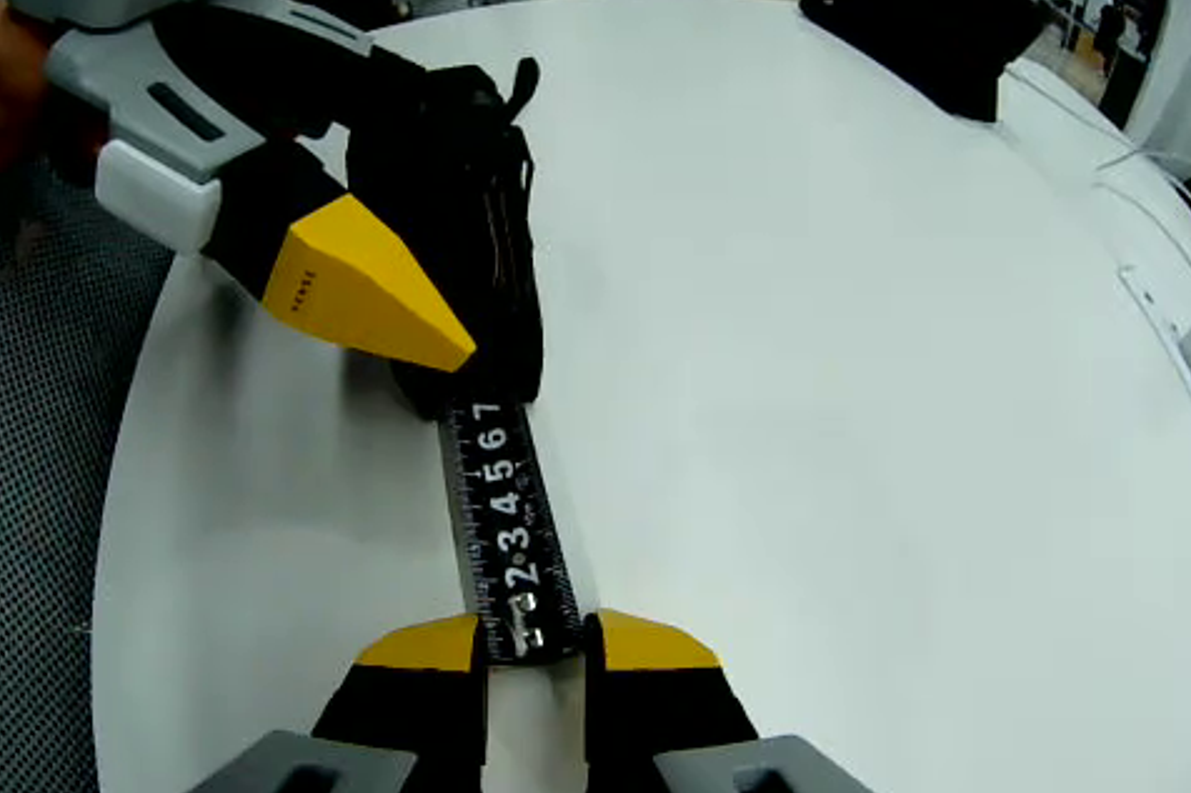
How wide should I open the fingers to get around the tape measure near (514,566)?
Close to 22 mm.
